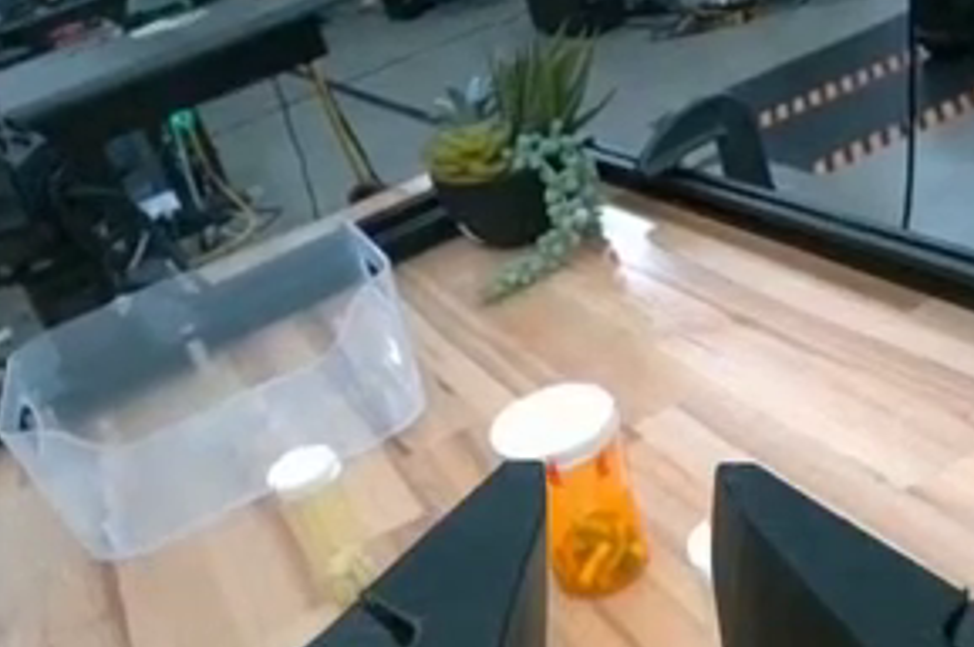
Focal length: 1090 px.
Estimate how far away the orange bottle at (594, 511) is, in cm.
40.1
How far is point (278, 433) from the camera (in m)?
0.535
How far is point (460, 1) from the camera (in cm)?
493.7
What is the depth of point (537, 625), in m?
0.088
